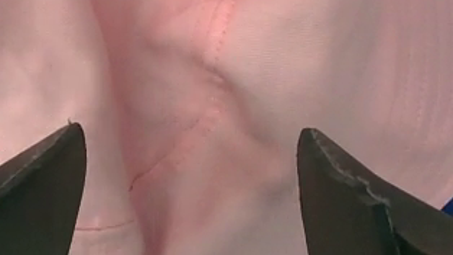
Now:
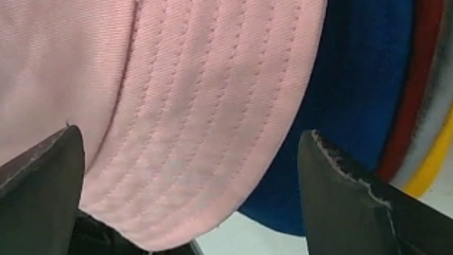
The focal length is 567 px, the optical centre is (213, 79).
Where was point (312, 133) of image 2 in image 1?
on the gripper
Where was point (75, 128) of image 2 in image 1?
on the gripper
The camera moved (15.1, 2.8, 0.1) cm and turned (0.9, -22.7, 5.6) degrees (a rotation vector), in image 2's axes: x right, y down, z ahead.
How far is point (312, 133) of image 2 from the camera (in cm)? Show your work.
Match in image 1: it moves with the camera, so can't triangulate
Estimated depth ≈ 14.2 cm
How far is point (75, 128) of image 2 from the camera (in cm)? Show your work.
Match in image 1: it moves with the camera, so can't triangulate
Estimated depth ≈ 14.6 cm
